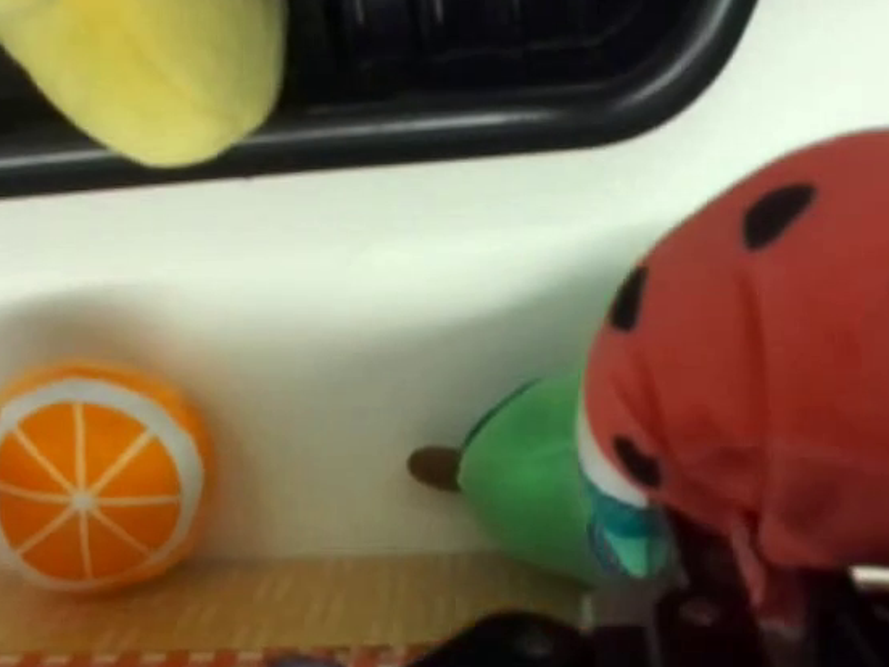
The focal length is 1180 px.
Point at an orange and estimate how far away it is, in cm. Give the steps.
Pixel: (95, 437)
Endpoints: (94, 364), (94, 590)
Apparent size = 590 - 364 = 226 px
Real size ~ 5.3 cm
Distance = focal length * real size / apparent size = 1180 * 5.3 / 226 = 27.7 cm
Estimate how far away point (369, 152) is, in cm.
25.1
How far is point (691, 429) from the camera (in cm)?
13.4
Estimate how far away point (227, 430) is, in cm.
30.5
